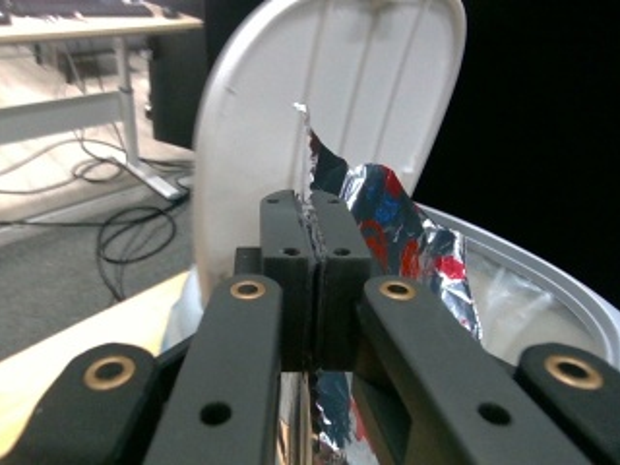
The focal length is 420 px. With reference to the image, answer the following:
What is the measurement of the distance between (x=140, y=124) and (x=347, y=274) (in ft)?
8.502

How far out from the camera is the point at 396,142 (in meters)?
0.225

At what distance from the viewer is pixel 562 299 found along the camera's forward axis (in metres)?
0.231

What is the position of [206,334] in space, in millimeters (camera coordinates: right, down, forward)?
(-16, 16, 63)

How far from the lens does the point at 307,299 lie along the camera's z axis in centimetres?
8.6

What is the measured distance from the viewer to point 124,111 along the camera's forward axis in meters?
1.812

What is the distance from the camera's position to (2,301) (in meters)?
1.215

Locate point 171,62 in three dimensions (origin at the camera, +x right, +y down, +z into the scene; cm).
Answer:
(-57.9, -70.8, 170.5)

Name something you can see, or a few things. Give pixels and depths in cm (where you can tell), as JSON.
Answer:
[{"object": "wrapper", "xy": [403, 237]}, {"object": "lid", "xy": [248, 146], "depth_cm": 13.5}]

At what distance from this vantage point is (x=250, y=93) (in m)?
0.127

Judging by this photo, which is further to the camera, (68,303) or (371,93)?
(68,303)

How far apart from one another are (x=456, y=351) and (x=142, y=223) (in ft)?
5.660

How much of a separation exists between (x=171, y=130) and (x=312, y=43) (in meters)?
1.980

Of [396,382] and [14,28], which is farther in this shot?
[14,28]

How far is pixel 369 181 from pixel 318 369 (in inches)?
2.90

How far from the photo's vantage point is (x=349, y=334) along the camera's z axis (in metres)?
0.088

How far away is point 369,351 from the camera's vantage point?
7.9 centimetres

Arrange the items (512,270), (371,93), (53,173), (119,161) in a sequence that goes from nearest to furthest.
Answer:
1. (371,93)
2. (512,270)
3. (53,173)
4. (119,161)
